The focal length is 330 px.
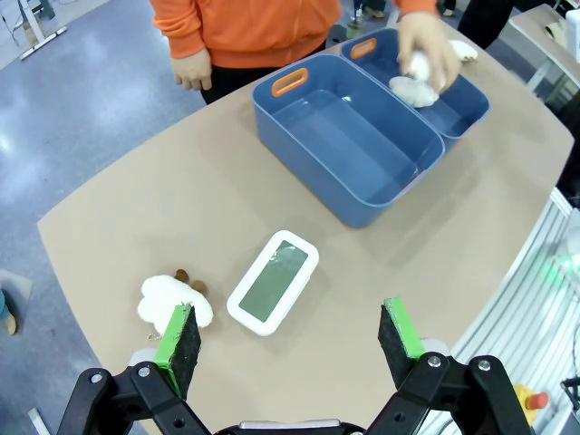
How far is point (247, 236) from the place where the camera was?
1.598 feet

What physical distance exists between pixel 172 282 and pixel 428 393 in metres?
0.391

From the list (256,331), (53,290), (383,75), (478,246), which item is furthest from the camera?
(53,290)

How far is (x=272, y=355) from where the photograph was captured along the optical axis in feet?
1.376

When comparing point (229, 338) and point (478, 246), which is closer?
point (229, 338)

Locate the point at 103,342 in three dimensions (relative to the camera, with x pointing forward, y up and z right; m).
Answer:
(0.403, -0.174, -0.270)

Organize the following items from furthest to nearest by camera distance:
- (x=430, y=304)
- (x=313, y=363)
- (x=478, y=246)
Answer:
(x=478, y=246) → (x=430, y=304) → (x=313, y=363)

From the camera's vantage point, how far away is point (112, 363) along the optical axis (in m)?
0.391

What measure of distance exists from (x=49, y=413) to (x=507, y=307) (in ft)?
5.842

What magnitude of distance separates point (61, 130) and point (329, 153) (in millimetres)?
1904

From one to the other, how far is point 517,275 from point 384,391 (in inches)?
19.53

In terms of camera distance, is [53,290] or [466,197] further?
[53,290]

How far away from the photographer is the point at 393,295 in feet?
1.527

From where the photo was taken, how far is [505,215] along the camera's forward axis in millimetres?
542

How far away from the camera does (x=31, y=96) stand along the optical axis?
1.766m

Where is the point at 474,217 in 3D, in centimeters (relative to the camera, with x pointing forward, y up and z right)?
(53.4, 1.0, 33.6)

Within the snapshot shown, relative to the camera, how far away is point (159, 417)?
2.89 inches

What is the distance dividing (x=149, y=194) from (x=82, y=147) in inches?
59.36

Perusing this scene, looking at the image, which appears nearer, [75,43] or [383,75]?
[383,75]

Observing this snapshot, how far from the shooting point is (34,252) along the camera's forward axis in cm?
132.1

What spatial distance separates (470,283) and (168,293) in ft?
1.526

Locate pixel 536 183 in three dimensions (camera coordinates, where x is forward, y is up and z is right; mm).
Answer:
(585, 87, 550)

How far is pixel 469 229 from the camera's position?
52.3cm
